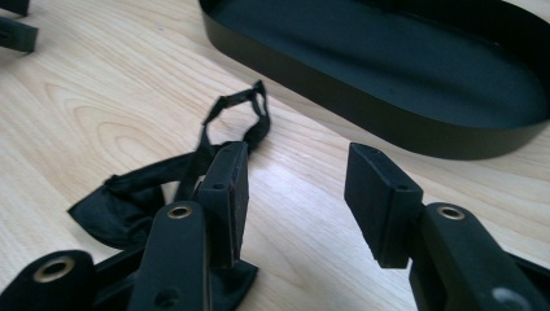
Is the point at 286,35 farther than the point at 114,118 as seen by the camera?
Yes

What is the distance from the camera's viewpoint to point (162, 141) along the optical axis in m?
0.186

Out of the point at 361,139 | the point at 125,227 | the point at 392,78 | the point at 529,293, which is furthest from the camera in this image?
the point at 392,78

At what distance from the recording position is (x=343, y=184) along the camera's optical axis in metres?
0.164

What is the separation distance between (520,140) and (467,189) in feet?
0.133

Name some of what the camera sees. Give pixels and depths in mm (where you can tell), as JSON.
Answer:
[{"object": "bow tie", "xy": [129, 200]}, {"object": "strap", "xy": [256, 134], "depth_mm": 168}, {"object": "tray wall", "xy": [363, 119], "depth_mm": 181}]

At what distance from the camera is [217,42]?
0.776 ft

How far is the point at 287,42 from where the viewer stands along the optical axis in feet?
0.806

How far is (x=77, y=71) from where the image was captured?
235mm

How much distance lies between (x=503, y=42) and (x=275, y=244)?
24.4cm

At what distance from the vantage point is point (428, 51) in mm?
231

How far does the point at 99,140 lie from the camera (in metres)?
0.189

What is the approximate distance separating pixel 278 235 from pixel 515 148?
15.0 centimetres

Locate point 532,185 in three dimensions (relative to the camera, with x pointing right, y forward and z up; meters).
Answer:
(0.147, 0.159, -0.017)

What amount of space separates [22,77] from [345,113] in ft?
0.863

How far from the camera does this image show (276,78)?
213mm

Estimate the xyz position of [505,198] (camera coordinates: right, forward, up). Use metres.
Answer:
(0.128, 0.155, -0.024)

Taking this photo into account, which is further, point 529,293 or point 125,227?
point 125,227
